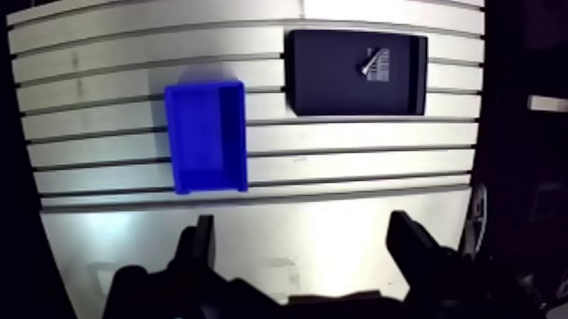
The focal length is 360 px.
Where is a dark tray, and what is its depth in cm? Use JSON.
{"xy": [330, 89], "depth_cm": 51.2}
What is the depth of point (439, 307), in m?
0.093
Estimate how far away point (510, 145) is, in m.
1.531
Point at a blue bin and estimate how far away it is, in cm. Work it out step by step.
Position in the image: (203, 104)
Endpoints: (169, 139), (244, 135)
Apparent span = sqrt((244 - 169)**2 + (139 - 135)**2) = 75 px
True span ~ 10.0 cm
Distance = focal length * true span / apparent span = 360 * 10.0 / 75 = 48.0 cm
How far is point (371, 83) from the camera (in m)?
0.508
